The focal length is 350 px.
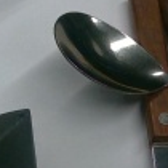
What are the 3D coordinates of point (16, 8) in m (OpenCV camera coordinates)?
(-0.034, -0.040, 0.201)

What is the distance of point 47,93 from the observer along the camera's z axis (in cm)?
16.4

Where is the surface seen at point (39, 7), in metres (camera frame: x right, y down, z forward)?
(-0.023, -0.042, 0.202)

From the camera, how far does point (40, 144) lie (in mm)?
147

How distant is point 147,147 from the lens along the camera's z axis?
144 millimetres

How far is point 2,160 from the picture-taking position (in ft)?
0.249

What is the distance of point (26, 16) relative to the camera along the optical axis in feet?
0.648

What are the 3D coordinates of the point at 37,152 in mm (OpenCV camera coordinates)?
(-18, 28, 146)

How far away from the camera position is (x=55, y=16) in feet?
0.646

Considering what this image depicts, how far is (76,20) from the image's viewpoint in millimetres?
145

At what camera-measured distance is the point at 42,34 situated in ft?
0.619

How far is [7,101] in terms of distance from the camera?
162 mm
